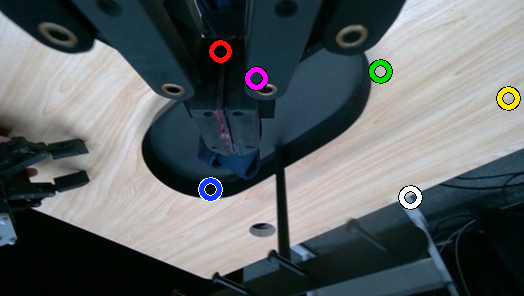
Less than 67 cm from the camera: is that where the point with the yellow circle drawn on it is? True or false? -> true
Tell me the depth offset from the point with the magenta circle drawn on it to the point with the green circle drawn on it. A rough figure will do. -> around 23 cm
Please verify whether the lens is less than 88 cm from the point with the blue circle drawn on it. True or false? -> true
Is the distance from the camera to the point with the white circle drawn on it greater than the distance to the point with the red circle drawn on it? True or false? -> true
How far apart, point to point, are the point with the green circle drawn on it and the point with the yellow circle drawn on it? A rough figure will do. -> around 16 cm
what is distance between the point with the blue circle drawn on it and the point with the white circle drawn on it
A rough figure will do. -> around 138 cm
